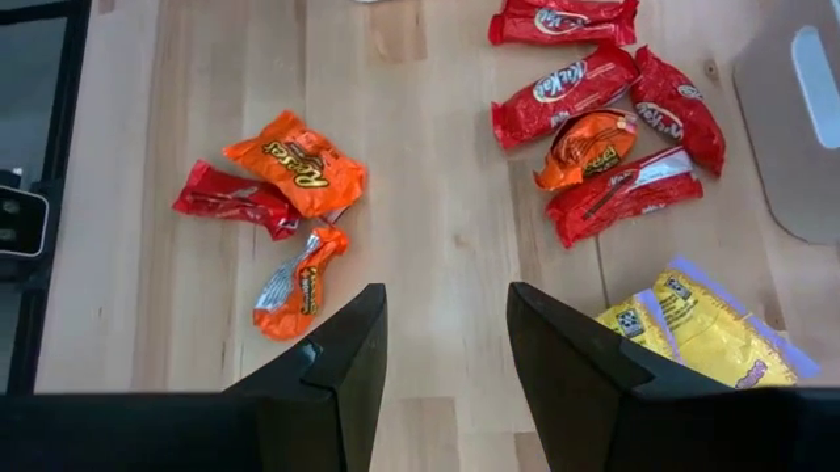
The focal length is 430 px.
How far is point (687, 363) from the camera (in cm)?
20.8
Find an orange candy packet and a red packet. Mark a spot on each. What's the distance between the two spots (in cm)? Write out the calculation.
Orange candy packet: pixel (290, 299), depth: about 25.0 cm
Red packet: pixel (223, 196), depth: about 26.8 cm
Difference across the image: about 7.8 cm
Depth difference = 26.8 - 25.0 = 1.8 cm
Total distance = sqrt(difference across the image^2 + depth difference^2) = sqrt(7.8^2 + 1.8^2) = 8.0 cm
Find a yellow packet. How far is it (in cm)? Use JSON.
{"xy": [733, 349], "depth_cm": 20.5}
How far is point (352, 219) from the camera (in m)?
0.270
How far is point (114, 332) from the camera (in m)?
0.277
